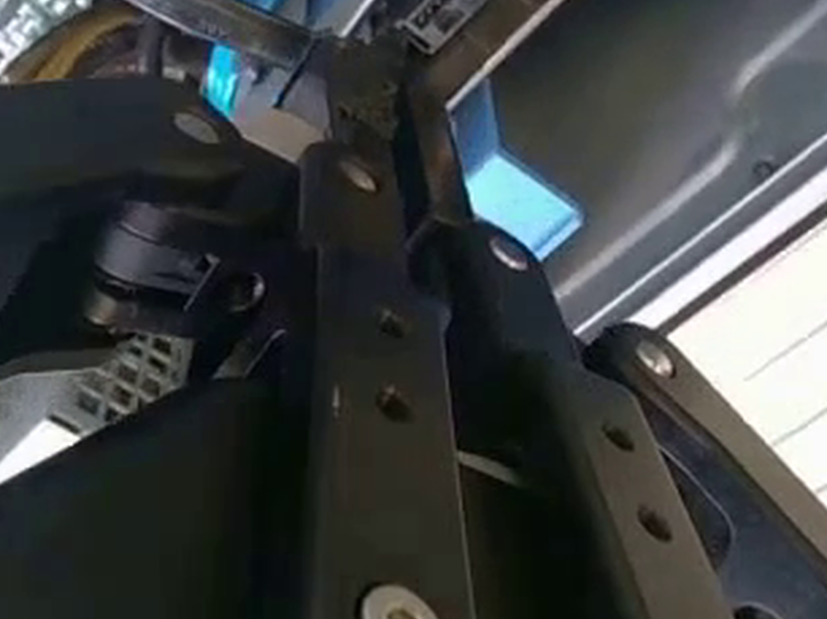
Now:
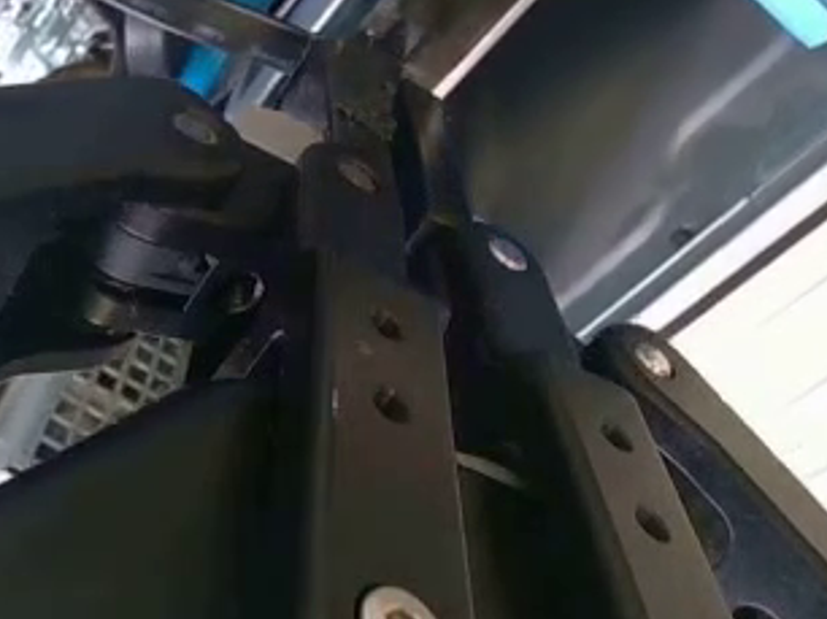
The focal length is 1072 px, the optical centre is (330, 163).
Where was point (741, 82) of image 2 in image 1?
[808, 22]
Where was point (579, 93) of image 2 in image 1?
[620, 41]
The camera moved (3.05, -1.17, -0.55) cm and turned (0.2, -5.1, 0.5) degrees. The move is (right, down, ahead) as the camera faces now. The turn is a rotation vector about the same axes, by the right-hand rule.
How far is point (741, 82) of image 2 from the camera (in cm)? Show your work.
Same point in image 1: (808, 22)
Lens distortion: small
Corrected for the turn = (808, 22) rotated by (-0.2, 5.1, -0.5) degrees = (926, 15)
Disparity in x = 926 - 741 = 185 px
Pixels from centre = 926 - 330 = 596 px
Depth = (focal length * move right - pixels from centre * move ahead) / disparity = (1072 * 3.05 - 596 * (-0.55)) / 185 = (3269.6 - (-327.8)) / 185 = 3597.4 / 185 = 19.4 cm
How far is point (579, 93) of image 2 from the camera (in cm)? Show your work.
Same point in image 1: (620, 41)
Lens distortion: small
Corrected for the turn = (620, 41) rotated by (-0.2, 5.1, -0.5) degrees = (724, 38)
Disparity in x = 724 - 579 = 145 px
Pixels from centre = 724 - 330 = 394 px
Depth = (focal length * move right - pixels from centre * move ahead) / disparity = (1072 * 3.05 - 394 * (-0.55)) / 145 = (3269.6 - (-216.7)) / 145 = 3486.3 / 145 = 24.0 cm
